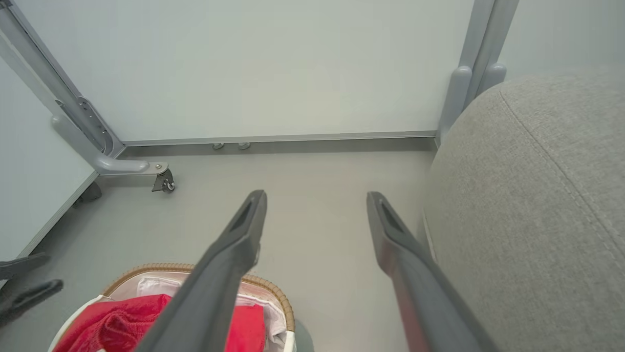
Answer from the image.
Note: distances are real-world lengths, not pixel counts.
Going straight from the point at <50, 7> to the point at <404, 259> covers 83.2 centimetres.
Going straight from the point at <300, 68> to the point at <450, 174> covers 39.0 centimetres.
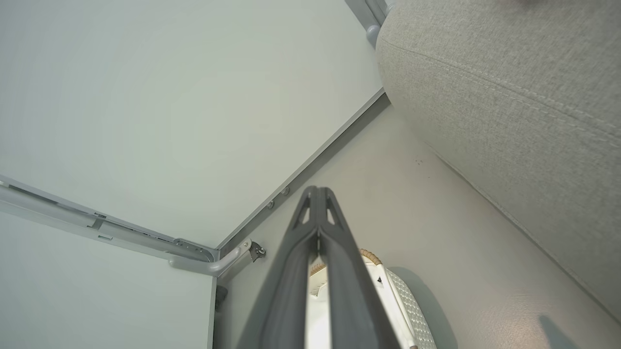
Going straight from the point at <479, 280> to the point at <278, 108> covers 60.5 centimetres.
Going straight from the point at <271, 199> to the point at <532, 89> covers 80.0 centimetres.
